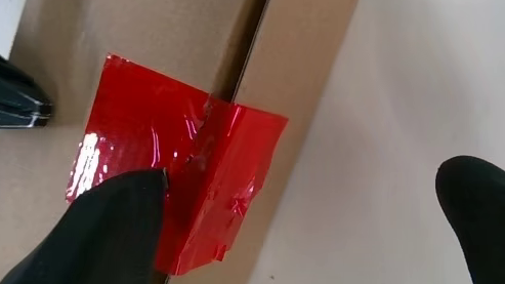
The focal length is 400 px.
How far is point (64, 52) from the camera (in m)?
0.13
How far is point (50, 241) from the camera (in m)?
0.06
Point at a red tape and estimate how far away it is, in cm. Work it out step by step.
Pixel: (151, 121)
Opposite edges: (81, 142), (249, 204)
Apparent size = √((249 - 81)² + (204 - 142)²) = 179 px
Physical size ≈ 5.3 cm
Distance from the camera = focal length × physical size / apparent size = 400 × 5.3 / 179 = 11.8 cm
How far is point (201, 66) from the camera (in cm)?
10.5
